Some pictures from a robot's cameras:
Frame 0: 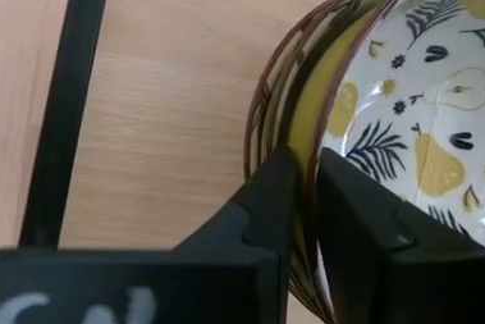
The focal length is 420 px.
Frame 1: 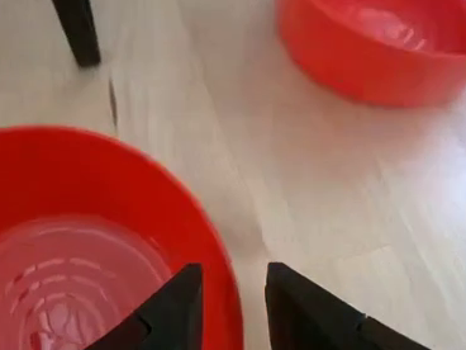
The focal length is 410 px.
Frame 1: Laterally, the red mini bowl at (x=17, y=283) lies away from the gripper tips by 66 mm left.
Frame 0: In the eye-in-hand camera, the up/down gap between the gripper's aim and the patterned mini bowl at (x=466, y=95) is 7 mm up.
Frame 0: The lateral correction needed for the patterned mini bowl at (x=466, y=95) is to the right.
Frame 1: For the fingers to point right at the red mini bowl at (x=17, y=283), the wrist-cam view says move down.
